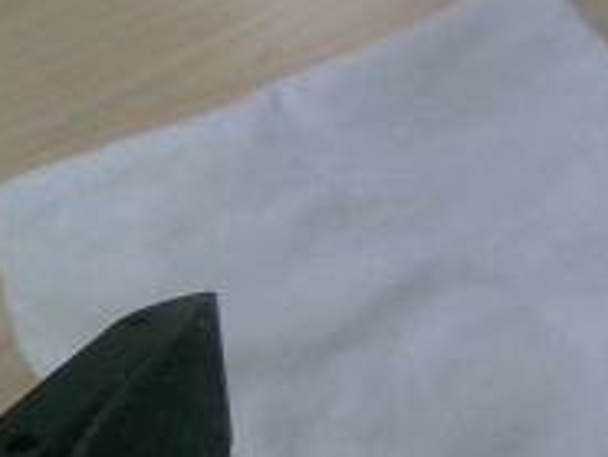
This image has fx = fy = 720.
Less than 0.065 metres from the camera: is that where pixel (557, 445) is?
no
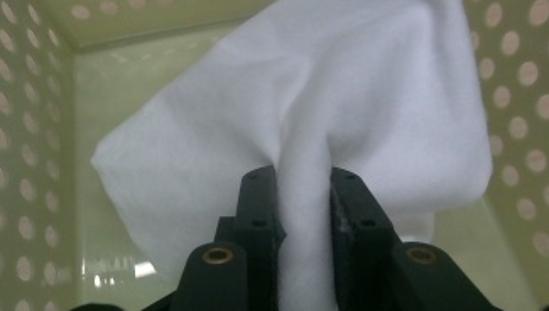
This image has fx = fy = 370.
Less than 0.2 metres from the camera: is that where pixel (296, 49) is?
yes
